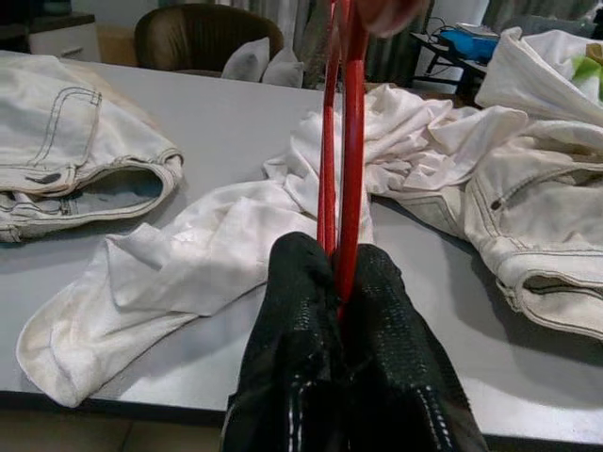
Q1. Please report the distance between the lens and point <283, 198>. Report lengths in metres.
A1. Around 0.321 metres.

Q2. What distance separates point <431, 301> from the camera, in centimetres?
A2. 28.3 centimetres, roughly.

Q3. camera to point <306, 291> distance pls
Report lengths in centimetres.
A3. The camera is 6.8 centimetres from point <306, 291>.

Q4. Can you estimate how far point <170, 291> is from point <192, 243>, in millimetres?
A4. They're about 36 millimetres apart.

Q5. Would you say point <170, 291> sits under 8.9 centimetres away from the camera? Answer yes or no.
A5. No

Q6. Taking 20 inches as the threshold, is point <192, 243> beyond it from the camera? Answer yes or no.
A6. No

